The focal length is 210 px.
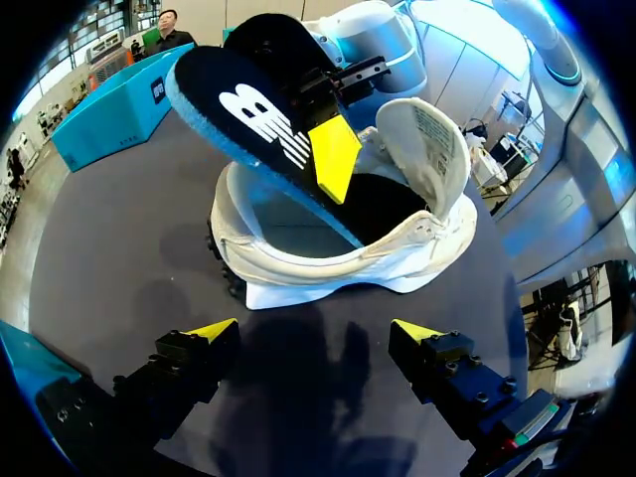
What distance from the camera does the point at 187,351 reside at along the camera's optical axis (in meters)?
0.06

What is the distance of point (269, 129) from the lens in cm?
7.2

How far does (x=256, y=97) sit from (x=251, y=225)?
6.1 centimetres

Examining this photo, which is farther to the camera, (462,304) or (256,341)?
(462,304)

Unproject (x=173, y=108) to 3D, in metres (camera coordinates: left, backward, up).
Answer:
(0.332, -0.328, 0.314)

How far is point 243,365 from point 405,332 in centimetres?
14.4

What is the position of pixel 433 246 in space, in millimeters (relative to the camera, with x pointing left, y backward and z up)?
(-105, -167, -3)

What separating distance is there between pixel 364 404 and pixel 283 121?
225mm

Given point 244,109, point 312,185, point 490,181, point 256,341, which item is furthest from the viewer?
point 490,181

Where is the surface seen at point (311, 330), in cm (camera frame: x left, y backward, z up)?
(0.4, -17.9, -7.9)

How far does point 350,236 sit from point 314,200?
3.3 centimetres

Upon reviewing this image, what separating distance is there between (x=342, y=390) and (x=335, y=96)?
231 mm

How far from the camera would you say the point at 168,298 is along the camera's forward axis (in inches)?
6.65

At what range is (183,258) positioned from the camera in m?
0.19

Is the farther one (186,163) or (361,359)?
(186,163)

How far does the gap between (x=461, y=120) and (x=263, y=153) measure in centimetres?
296.4

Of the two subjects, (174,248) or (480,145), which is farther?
(480,145)

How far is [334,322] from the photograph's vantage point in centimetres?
18.5

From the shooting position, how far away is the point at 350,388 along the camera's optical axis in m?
0.16

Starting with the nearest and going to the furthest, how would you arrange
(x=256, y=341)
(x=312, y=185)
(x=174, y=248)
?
(x=312, y=185) → (x=256, y=341) → (x=174, y=248)

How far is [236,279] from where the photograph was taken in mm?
190

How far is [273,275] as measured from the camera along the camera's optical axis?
0.400ft

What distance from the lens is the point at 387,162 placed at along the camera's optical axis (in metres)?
0.15
